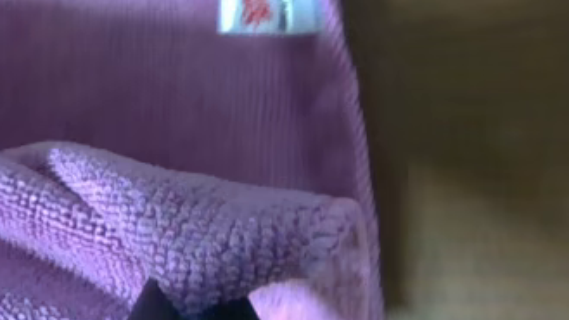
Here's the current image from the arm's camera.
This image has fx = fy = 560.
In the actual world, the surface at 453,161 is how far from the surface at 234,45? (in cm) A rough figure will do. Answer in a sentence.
Taking depth into account, the surface at 453,161 and the surface at 234,45 are 7 cm apart.
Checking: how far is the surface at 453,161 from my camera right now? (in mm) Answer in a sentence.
Seen from the camera, the surface at 453,161 lies at a depth of 148 mm.
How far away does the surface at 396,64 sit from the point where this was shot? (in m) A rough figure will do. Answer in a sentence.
The distance between the lens and the surface at 396,64 is 0.15 m.
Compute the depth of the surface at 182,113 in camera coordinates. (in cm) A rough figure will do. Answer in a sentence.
The surface at 182,113 is at a depth of 16 cm.
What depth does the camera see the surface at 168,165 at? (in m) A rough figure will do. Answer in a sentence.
Looking through the camera, the surface at 168,165 is about 0.16 m away.
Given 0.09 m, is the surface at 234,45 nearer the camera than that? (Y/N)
N
